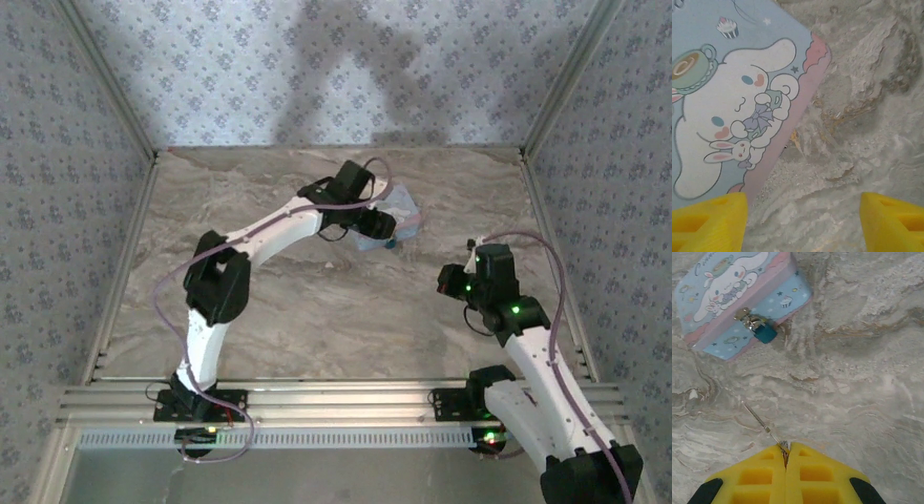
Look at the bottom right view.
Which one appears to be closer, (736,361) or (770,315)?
(770,315)

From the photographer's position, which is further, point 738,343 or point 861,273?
point 738,343

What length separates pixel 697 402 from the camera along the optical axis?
33.4 centimetres

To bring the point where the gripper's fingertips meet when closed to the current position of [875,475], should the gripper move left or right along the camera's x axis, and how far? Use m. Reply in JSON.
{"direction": "right", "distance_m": 0.081}

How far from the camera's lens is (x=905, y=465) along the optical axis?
7.71 inches

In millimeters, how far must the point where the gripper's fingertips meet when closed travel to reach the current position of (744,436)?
202

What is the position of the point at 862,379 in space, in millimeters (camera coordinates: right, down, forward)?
(70, 2, 230)

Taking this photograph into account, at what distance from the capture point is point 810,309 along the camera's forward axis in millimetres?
279

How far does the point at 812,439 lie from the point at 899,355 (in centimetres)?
13.1

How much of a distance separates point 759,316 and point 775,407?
4.73 inches

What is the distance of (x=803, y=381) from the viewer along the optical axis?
26.0 cm

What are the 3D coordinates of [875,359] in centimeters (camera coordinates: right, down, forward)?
(8.4, -2.0, 22.9)

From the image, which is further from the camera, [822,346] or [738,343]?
[738,343]

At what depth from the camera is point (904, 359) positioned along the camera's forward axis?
0.711 ft

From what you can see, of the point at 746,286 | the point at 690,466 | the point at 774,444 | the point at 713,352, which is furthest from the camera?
the point at 690,466

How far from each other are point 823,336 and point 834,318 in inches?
1.00

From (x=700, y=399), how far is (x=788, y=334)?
18.6 cm

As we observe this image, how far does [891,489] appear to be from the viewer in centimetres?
19.6

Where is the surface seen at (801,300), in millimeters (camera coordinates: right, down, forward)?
(4, -103, 275)

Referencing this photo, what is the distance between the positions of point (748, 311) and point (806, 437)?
16.6cm

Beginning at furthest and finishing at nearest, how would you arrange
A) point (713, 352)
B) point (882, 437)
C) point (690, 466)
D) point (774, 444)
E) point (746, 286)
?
point (690, 466) > point (713, 352) > point (774, 444) > point (746, 286) > point (882, 437)

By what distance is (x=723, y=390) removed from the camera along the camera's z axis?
0.315 metres

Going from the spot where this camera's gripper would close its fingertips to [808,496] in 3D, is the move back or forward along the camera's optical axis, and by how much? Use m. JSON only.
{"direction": "back", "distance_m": 0.034}

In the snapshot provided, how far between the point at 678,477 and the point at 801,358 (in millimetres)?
274

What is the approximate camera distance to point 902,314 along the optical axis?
0.228 metres

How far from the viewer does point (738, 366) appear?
0.312 m

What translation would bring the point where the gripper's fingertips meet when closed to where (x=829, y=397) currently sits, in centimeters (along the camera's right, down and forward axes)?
(4.2, -1.3, 14.8)
